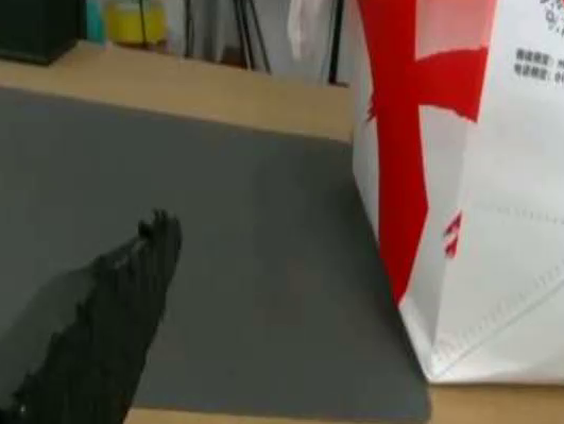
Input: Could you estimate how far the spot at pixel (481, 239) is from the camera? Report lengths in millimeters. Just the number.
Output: 283
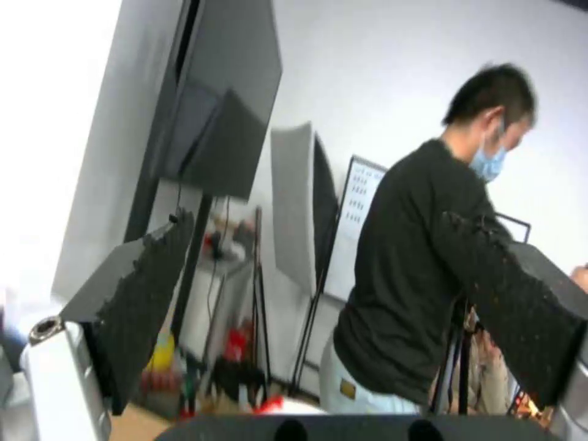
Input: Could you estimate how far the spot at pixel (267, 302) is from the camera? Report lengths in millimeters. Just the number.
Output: 2695
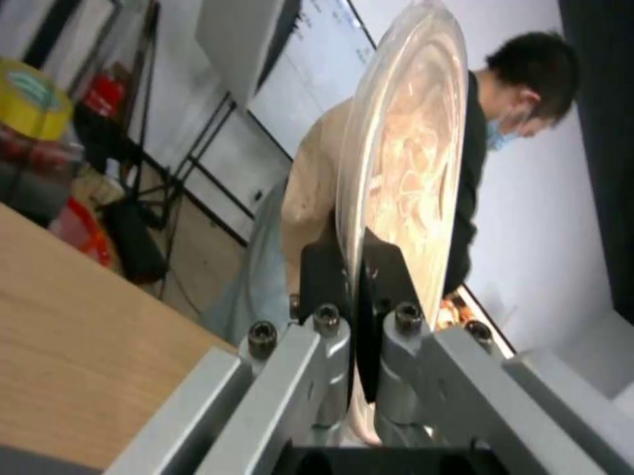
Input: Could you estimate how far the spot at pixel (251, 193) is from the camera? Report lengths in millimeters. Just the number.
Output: 2602
